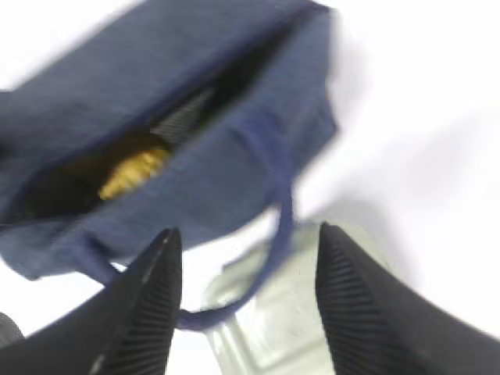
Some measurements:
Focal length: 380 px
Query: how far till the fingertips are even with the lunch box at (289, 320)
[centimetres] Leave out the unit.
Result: 11.1
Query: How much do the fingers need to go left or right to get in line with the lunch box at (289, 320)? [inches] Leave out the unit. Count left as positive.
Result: -1.2
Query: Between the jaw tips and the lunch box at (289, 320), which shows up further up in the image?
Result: the jaw tips
